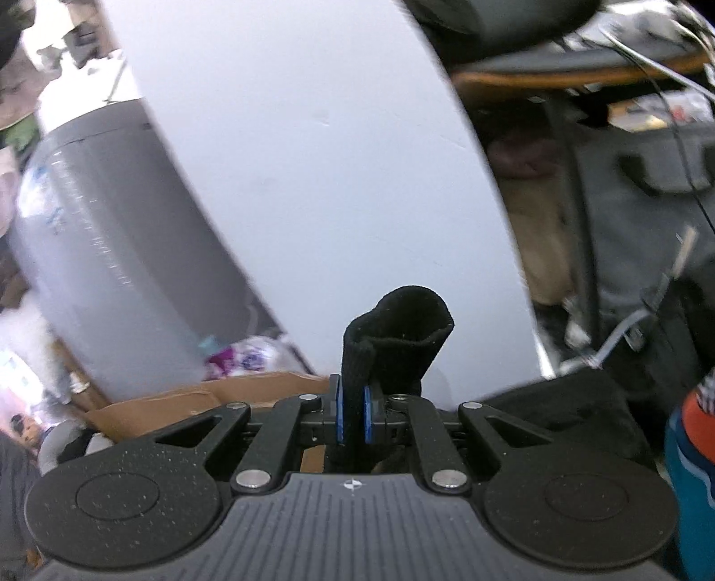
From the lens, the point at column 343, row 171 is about 25.0 centimeters away.
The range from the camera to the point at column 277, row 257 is 29.4 centimeters.
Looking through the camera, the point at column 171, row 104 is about 24.0 centimeters away.
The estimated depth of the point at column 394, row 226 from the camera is 26.8 centimeters.
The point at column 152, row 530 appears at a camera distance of 3.6 centimeters.
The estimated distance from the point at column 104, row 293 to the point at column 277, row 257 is 46.3 centimeters.
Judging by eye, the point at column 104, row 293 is 50.7 centimeters from the camera.
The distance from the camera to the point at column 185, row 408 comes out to 46.6 centimeters.
